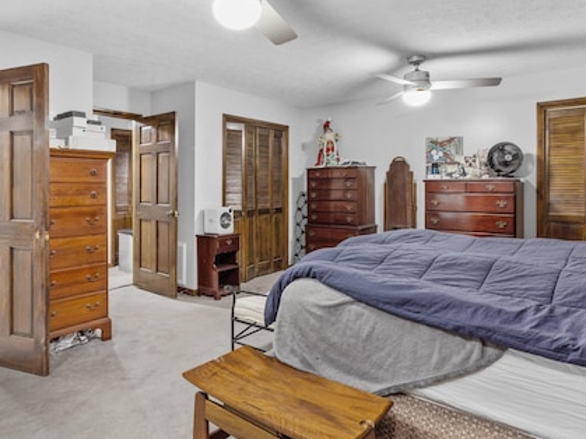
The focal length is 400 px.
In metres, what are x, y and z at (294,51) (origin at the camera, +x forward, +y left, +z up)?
(3.56, 0.00, 1.54)

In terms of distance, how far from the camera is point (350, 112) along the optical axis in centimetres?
578

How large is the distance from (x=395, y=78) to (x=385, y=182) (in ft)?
6.69

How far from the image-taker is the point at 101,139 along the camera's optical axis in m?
3.19

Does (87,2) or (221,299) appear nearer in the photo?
(87,2)

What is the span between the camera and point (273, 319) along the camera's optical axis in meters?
2.18

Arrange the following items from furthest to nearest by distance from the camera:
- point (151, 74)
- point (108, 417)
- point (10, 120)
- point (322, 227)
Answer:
point (322, 227), point (151, 74), point (10, 120), point (108, 417)

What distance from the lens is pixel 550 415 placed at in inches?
57.0

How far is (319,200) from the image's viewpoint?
213 inches

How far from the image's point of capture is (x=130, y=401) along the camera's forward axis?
93.4 inches

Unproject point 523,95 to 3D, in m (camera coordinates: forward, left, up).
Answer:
(4.64, -2.57, 1.40)

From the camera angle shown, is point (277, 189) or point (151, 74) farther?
point (277, 189)

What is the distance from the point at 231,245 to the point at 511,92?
12.0 feet

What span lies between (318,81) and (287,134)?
1.39 m

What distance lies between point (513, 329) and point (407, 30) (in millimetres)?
2462

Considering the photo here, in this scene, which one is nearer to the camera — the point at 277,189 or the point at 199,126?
the point at 199,126

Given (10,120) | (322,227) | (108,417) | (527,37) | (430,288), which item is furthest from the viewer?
(322,227)

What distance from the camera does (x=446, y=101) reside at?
5031 millimetres

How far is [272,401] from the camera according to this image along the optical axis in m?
1.59

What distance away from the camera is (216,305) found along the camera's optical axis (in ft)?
14.2

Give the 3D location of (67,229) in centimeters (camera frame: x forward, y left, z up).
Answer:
(296, 175, -8)

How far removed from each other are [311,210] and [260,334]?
2.43 metres

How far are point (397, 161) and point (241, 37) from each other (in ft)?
9.69
